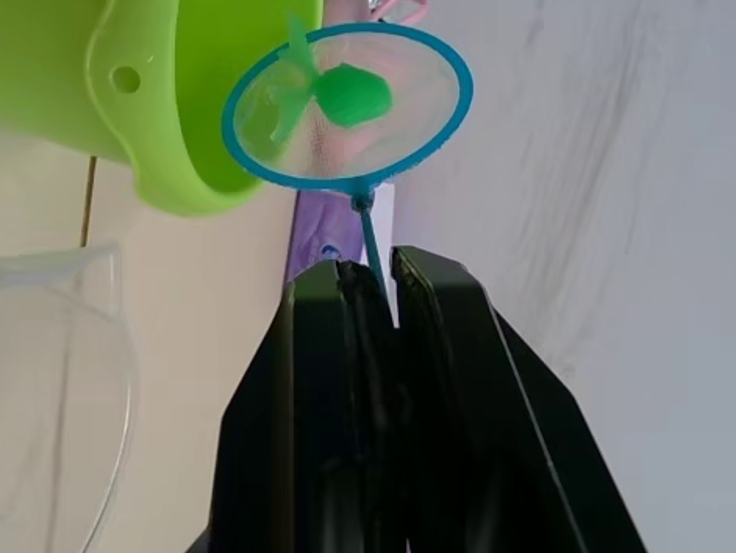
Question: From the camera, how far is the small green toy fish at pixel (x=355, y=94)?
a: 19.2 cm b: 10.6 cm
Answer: a

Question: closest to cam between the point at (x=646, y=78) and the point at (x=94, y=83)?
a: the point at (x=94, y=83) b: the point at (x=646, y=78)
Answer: a

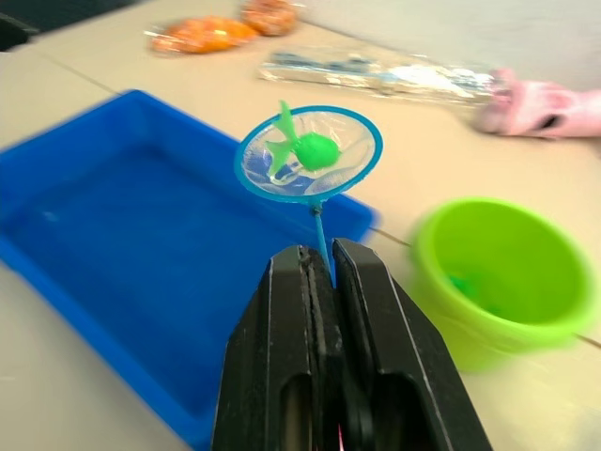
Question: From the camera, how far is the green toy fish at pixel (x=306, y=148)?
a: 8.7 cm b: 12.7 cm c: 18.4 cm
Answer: c

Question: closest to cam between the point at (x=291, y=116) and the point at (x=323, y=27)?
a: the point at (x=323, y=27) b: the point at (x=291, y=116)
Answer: b

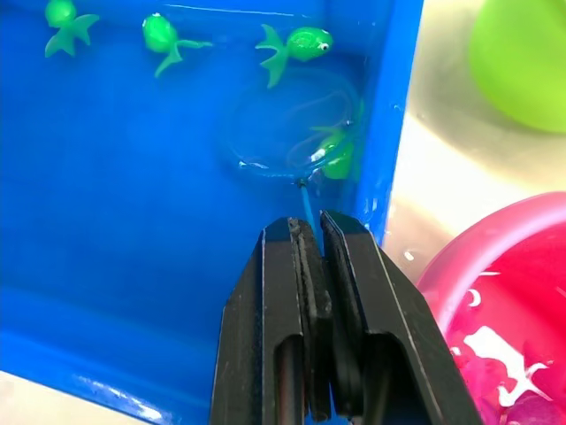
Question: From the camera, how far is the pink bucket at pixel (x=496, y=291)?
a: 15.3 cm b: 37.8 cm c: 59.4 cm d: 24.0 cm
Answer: a

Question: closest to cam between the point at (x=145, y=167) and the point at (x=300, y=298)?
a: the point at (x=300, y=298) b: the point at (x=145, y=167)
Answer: a

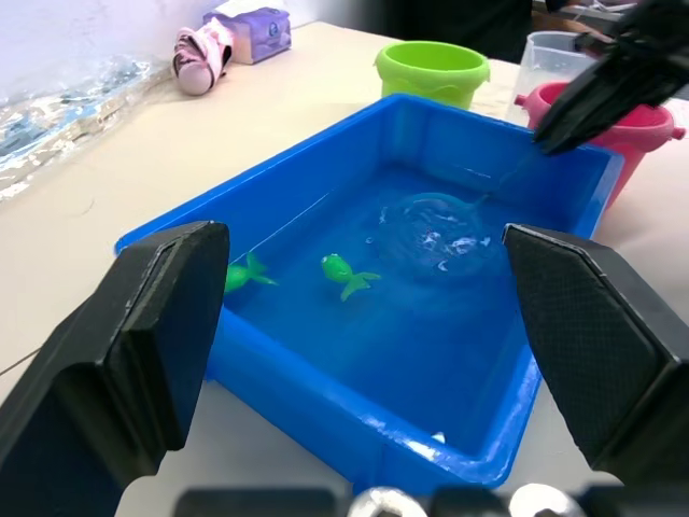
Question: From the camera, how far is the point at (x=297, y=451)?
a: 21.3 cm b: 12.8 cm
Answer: a

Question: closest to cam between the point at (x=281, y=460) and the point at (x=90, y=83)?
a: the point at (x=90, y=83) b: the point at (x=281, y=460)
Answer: b

